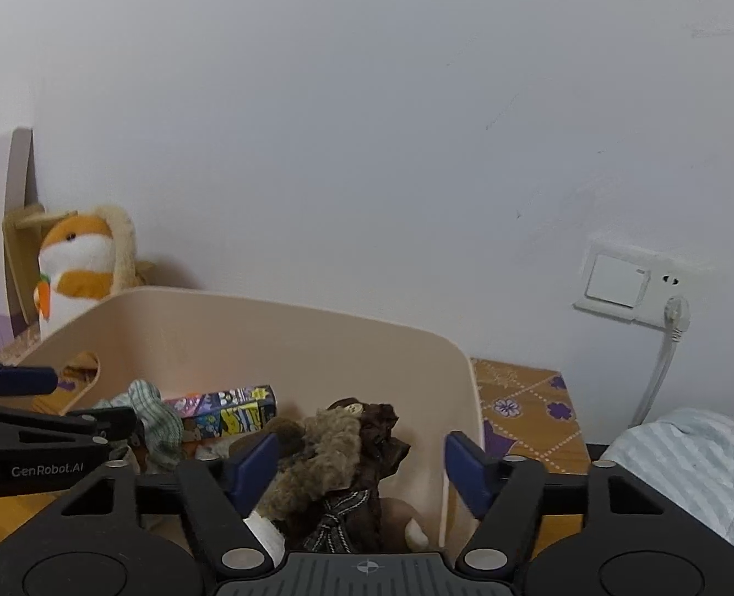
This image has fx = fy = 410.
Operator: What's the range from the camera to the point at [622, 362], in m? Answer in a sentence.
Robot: From the lens, the point at [622, 362] is about 0.454 m away.
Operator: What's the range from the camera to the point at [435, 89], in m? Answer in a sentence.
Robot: From the lens, the point at [435, 89] is about 0.375 m away.
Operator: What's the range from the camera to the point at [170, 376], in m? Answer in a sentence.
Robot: From the lens, the point at [170, 376] is about 0.347 m away.
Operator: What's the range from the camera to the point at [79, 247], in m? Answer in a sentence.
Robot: From the lens, the point at [79, 247] is about 0.346 m away.
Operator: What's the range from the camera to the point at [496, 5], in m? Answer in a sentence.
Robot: From the lens, the point at [496, 5] is about 0.323 m away.
